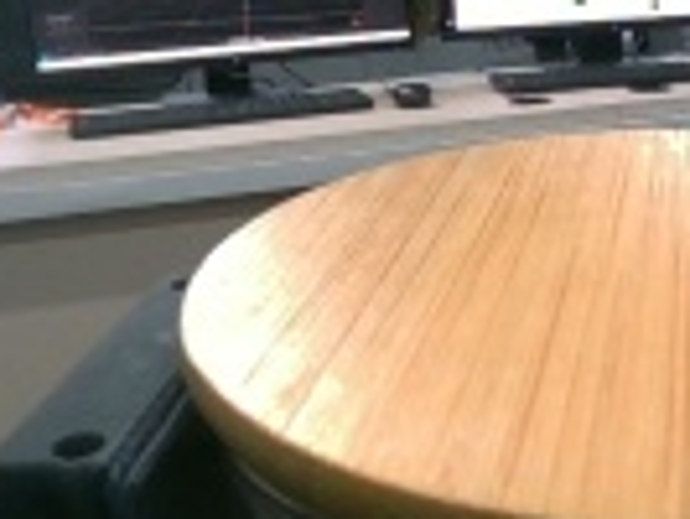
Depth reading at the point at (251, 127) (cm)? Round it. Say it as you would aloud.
one hundred sixty-two centimetres
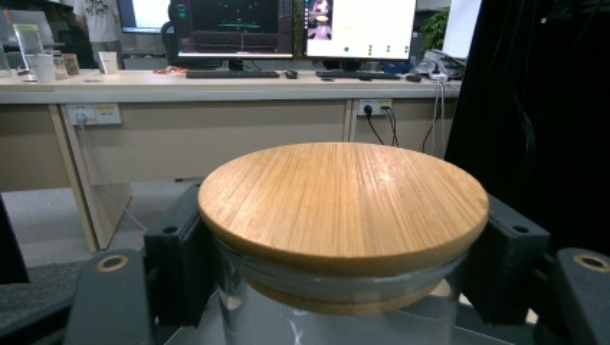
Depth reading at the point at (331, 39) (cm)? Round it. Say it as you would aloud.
one hundred sixty-five centimetres
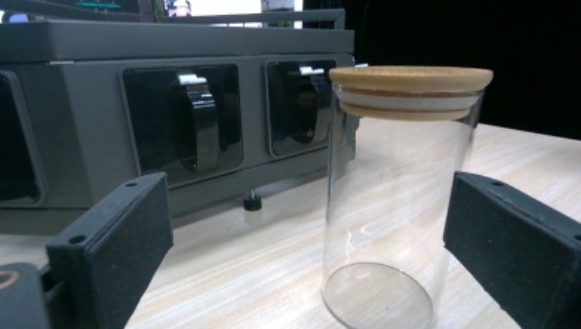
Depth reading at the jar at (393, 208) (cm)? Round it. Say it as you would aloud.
fourteen centimetres
